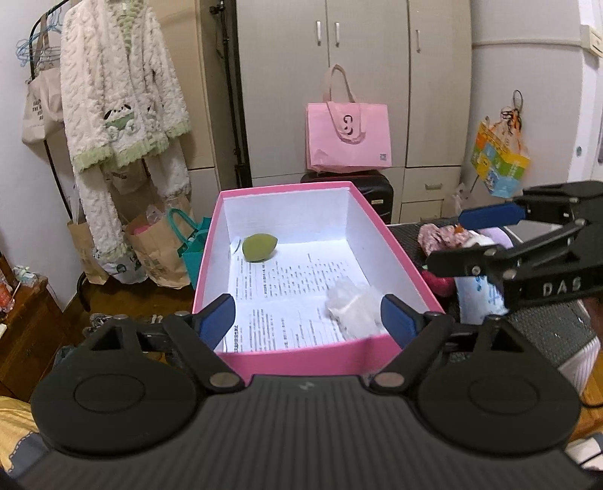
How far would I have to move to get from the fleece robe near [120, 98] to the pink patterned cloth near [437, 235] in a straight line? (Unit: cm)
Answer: 92.1 centimeters or so.
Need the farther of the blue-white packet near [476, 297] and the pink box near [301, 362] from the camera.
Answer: It's the blue-white packet.
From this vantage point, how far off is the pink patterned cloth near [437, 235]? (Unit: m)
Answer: I'd estimate 0.415 meters.
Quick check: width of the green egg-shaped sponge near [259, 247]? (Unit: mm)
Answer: Roughly 54 millimeters.
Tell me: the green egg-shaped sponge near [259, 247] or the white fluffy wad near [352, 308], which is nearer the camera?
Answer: Looks like the white fluffy wad.
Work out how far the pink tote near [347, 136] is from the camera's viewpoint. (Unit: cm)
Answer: 99.3 centimeters, roughly.
